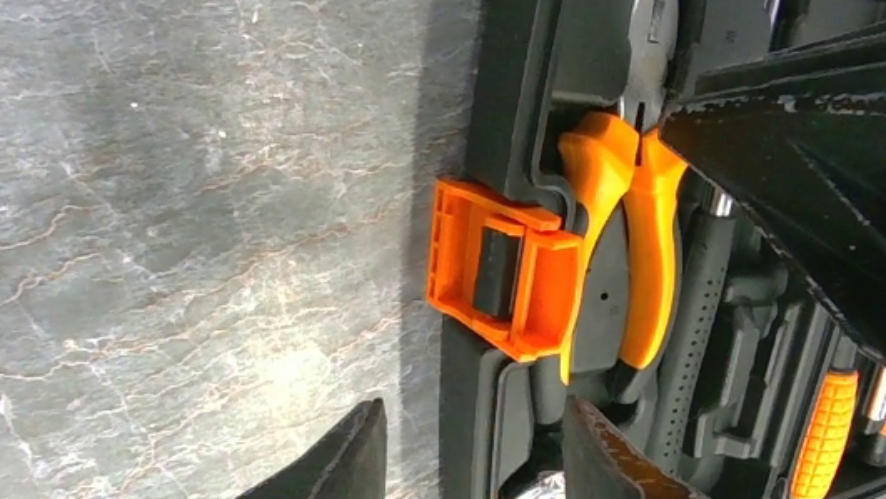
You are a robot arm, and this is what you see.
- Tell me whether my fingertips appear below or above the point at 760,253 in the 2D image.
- The fingertips appear below the point at 760,253 in the 2D image.
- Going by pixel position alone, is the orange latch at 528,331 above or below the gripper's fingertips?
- The orange latch at 528,331 appears above the gripper's fingertips in the photo.
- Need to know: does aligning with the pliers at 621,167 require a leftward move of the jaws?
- No
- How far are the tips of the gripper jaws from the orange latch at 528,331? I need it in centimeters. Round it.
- I estimate 4 cm.
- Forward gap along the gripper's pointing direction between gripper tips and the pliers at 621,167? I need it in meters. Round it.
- 0.08 m.
